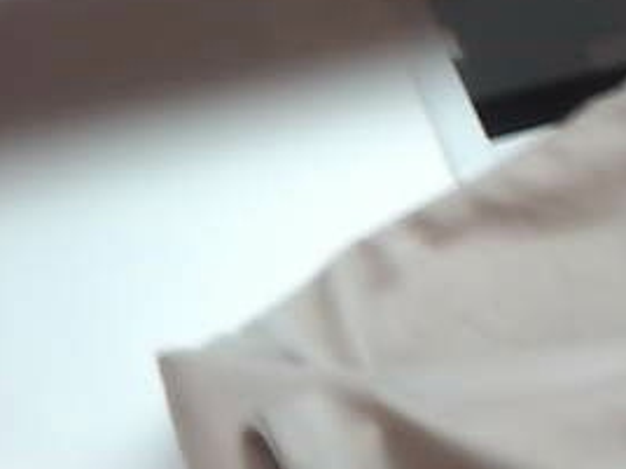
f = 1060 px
please estimate depth for the surface at (x=545, y=176)
Answer in centimeters. Roughly is fine. Digits only.

30

How far apart, point to point, are the surface at (x=54, y=346) and the surface at (x=428, y=255)? Answer in centimeters. Roughly is fine. Digits only.

10

If I'm looking through this camera, how far away is the surface at (x=398, y=141)? Answer in centimeters. Roughly is fine. Digits only.

33

Estimate how far from the lens the surface at (x=54, y=346) is. Answer in centimeters. Roughly is fine. Digits only.

30

Which would the camera see as farther away: the surface at (x=260, y=437) or the surface at (x=192, y=152)?

surface at (x=192, y=152)

Does the gap between the lens and the surface at (x=428, y=255) exceed 56 centimetres?

no

